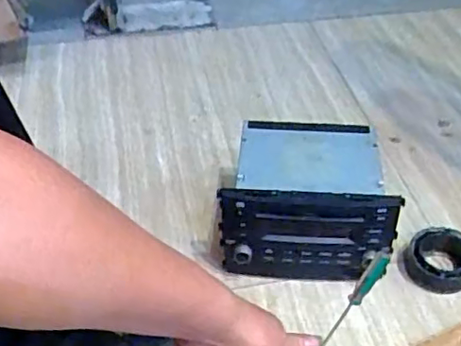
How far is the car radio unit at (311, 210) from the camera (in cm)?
78.0
